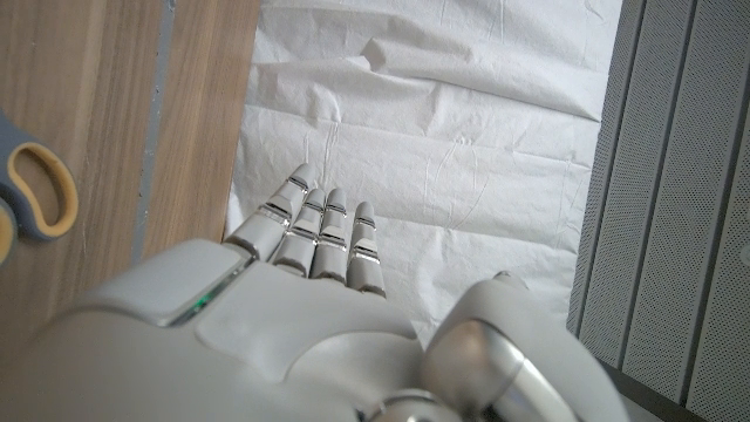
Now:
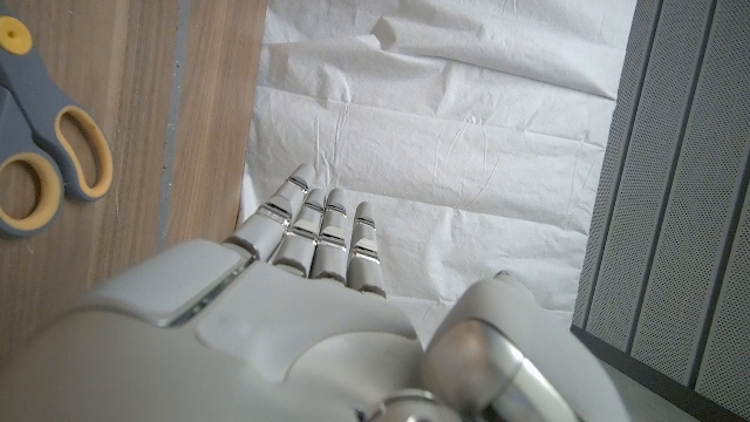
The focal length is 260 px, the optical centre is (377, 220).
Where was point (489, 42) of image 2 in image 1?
[477, 65]
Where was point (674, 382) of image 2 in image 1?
[665, 399]
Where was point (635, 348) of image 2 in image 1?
[626, 365]
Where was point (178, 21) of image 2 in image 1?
[159, 46]
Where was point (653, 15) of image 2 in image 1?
[632, 40]
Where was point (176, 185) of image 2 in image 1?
[153, 212]
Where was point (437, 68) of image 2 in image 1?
[427, 89]
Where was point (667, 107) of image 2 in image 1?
[649, 126]
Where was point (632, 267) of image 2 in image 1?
[620, 282]
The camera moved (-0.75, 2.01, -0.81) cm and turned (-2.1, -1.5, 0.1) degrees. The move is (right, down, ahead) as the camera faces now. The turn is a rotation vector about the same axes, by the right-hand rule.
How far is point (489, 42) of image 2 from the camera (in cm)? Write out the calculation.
In image 1: (477, 65)
Lens distortion: small, but non-square pixels can throw off triangulation
Depth ≈ 57.2 cm
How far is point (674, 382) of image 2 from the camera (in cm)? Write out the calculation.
In image 1: (665, 399)
Lens distortion: small, but non-square pixels can throw off triangulation
Depth ≈ 100.8 cm
